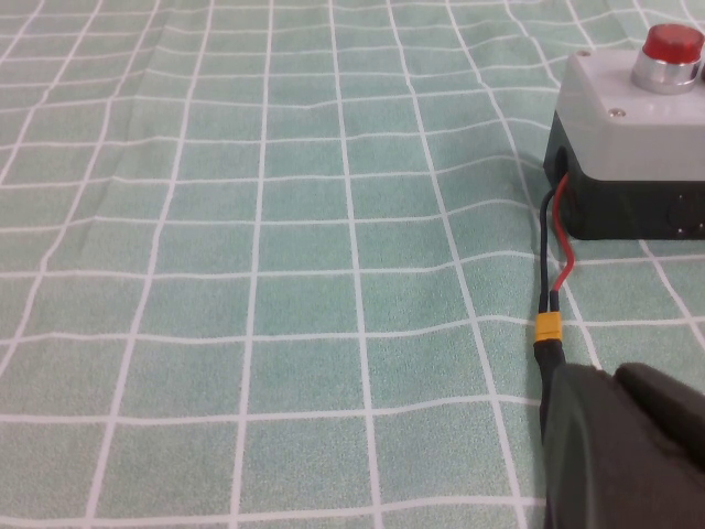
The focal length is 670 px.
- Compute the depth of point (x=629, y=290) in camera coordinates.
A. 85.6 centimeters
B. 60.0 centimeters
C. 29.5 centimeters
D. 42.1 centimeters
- C.
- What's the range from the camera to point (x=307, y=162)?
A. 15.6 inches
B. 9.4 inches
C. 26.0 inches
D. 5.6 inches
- A.
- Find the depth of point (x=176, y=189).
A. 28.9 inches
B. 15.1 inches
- B.
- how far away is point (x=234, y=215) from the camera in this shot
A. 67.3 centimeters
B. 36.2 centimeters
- B.
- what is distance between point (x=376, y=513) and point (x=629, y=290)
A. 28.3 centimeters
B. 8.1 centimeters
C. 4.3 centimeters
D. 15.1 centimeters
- D.
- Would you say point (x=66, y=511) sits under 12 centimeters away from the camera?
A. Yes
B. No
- B.
